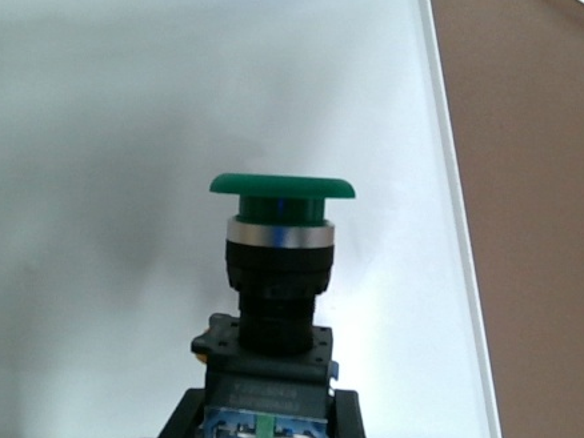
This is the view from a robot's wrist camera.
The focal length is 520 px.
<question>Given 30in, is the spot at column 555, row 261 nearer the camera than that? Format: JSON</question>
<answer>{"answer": true}</answer>
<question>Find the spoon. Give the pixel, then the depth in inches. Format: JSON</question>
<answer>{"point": null, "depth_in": null}</answer>
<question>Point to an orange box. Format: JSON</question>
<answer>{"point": null}</answer>
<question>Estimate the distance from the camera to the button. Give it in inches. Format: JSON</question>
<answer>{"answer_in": 5.2}</answer>
